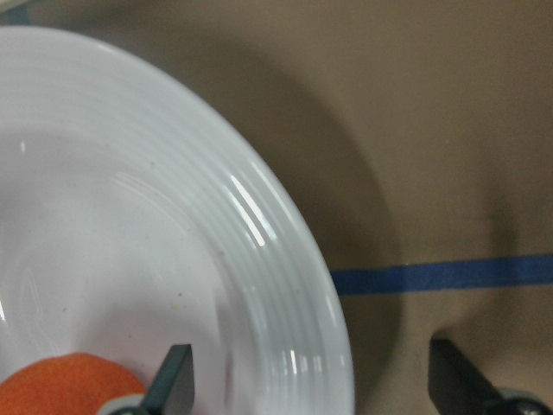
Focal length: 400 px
- depth of the white round plate at column 152, row 235
Options: 152 mm | 88 mm
- 152 mm
- Tell me if the white round plate at column 152, row 235 is further right than the fingers.
Options: Yes | No
- No
- According to the camera on the gripper, do we move up or down to point at the white round plate at column 152, row 235?
Options: up | down
- up
